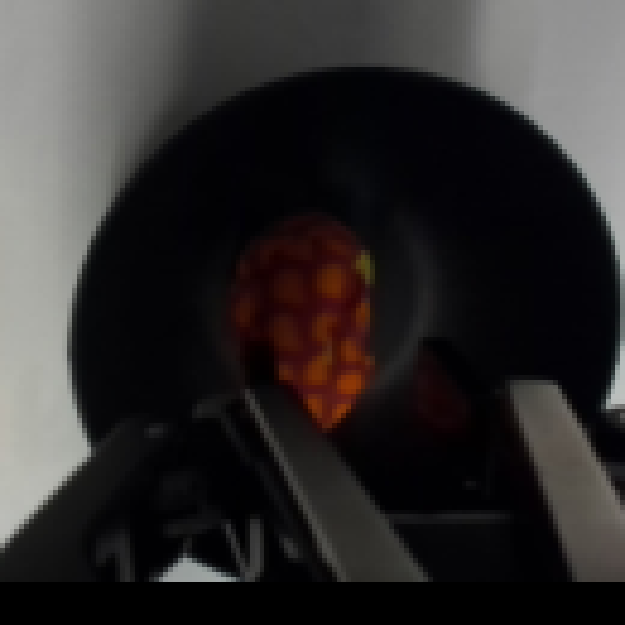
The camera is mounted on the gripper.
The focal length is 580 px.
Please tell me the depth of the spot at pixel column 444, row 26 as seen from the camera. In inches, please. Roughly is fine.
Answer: 9
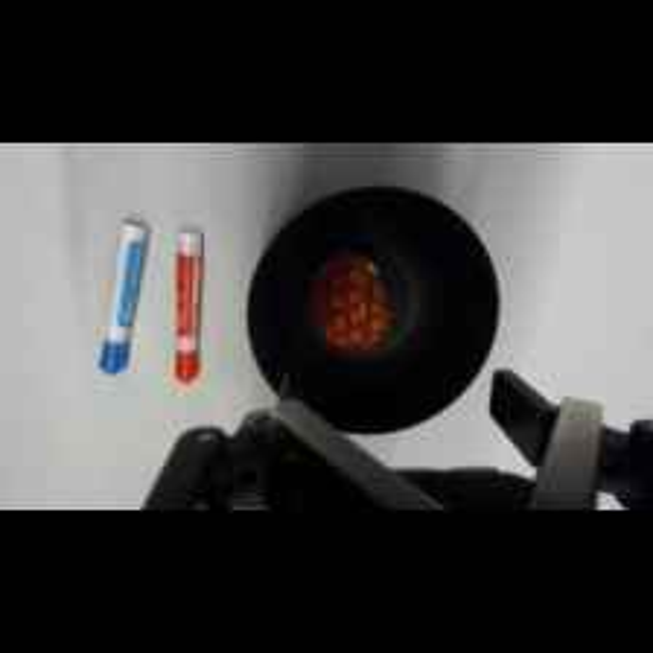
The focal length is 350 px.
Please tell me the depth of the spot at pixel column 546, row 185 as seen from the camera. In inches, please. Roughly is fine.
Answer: 11
